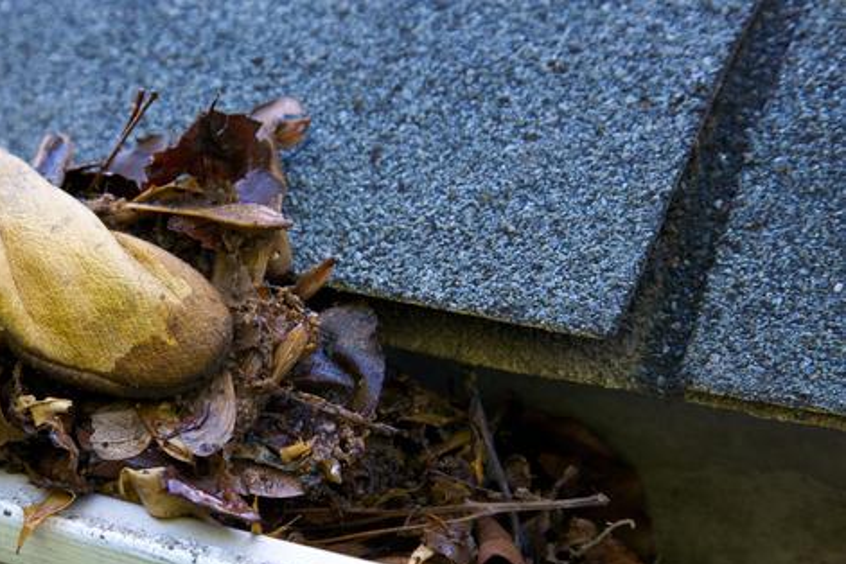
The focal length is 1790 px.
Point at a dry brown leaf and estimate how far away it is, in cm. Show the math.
Pixel: (221, 214)
Edges: (124, 205), (290, 220)
Size in the image = sqrt((290 - 124)**2 + (220 - 205)**2) = 167 px
True size ~ 6.6 cm
Depth = focal length * true size / size in the image = 1790 * 6.6 / 167 = 70.7 cm
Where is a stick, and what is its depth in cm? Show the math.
Pixel: (473, 516)
Edges: (308, 541), (606, 498)
Size in the image = sqrt((606 - 308)**2 + (541 - 498)**2) = 301 px
True size ~ 11.9 cm
Depth = focal length * true size / size in the image = 1790 * 11.9 / 301 = 70.8 cm
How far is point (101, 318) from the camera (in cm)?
67.3
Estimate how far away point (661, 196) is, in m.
0.700
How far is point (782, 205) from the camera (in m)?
0.689
